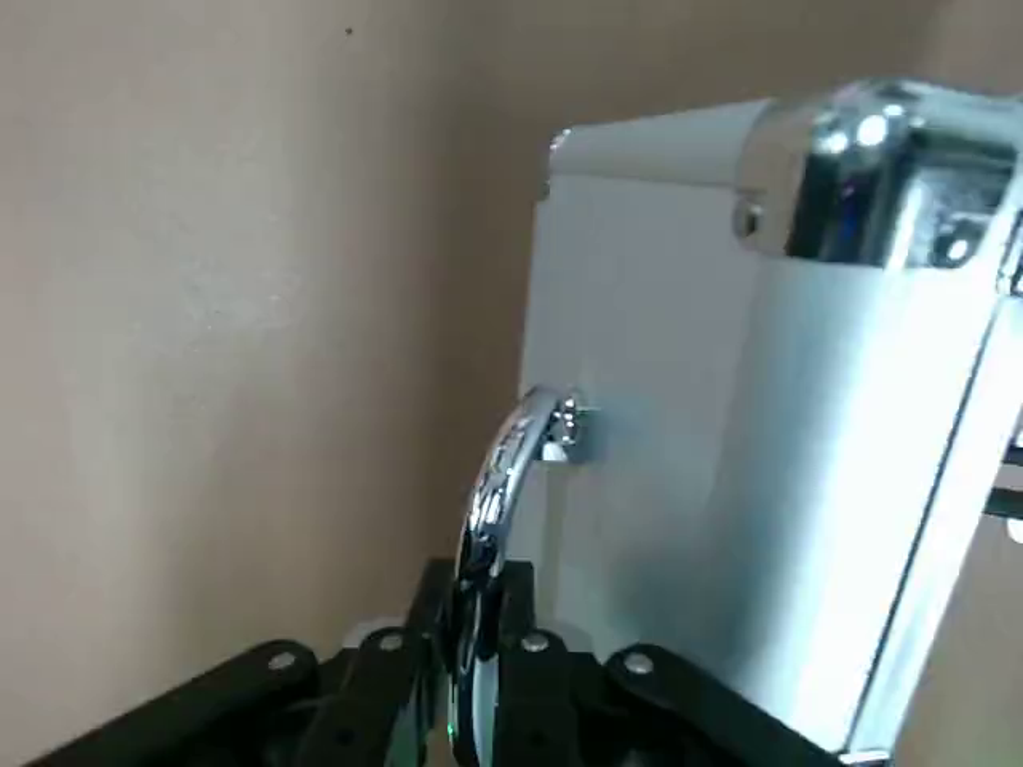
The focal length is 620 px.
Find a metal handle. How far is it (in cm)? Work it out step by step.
Pixel: (541, 427)
Endpoints: (449, 723), (549, 390)
Size in the image = sqrt((549 - 449)^2 + (723 - 390)^2) = 348 px
True size ≈ 8.4 cm
Depth = focal length * true size / size in the image = 620 * 8.4 / 348 = 15.0 cm
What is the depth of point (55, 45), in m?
0.313
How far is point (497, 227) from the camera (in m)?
0.349
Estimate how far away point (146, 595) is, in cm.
43.0
